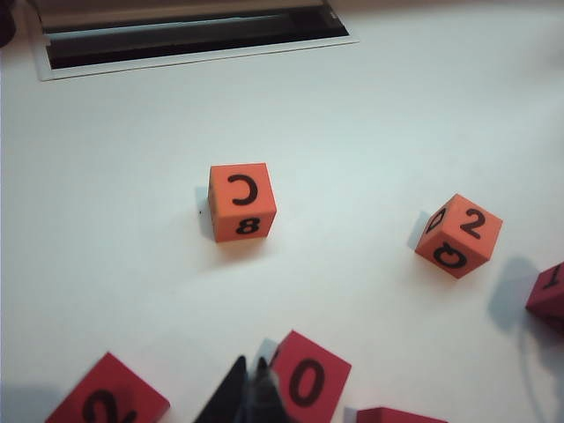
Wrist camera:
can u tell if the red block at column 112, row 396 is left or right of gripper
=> Left, I think.
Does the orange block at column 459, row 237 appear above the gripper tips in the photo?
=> Yes.
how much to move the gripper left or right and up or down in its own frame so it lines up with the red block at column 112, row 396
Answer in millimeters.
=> Go 103 mm left and 143 mm down.
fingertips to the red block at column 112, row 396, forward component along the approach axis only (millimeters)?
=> The red block at column 112, row 396 is 99 mm ahead.
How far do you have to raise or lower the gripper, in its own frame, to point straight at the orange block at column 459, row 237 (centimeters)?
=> It's 11.9 cm down in the gripper's frame.
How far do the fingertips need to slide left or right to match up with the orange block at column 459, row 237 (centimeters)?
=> 16.2 cm right, approximately.
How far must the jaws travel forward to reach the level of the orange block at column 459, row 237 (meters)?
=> About 0.248 m.
